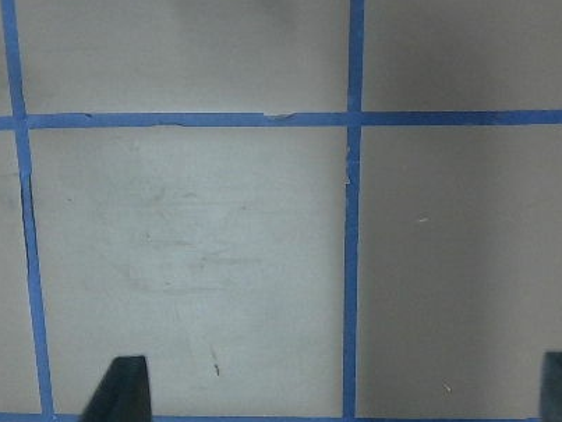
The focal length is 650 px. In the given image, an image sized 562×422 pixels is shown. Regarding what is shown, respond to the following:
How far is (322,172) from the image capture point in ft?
1.514

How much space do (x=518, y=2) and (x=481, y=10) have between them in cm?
2.4

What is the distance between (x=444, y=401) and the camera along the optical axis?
0.497 m

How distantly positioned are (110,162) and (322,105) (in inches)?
6.17

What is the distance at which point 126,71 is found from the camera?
0.455 metres

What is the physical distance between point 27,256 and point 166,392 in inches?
5.82

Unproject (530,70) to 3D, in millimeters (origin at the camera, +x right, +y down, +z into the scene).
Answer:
(169, -95, 436)

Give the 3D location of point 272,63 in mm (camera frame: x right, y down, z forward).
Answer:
(-6, -101, 446)

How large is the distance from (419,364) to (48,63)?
0.346 metres

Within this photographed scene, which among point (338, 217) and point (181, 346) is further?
point (181, 346)

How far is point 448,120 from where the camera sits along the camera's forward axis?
447 millimetres

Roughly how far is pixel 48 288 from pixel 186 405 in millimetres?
139

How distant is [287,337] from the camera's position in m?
0.493

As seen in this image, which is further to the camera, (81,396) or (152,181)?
(81,396)

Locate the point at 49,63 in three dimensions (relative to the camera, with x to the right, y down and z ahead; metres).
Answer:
(-0.161, -0.103, 0.457)

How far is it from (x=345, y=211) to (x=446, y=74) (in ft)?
0.386

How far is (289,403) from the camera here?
1.660 ft

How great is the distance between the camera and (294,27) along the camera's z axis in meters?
0.440

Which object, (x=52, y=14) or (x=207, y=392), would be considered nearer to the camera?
(x=52, y=14)

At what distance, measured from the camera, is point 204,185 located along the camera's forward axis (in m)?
0.470

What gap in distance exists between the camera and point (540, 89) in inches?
17.26
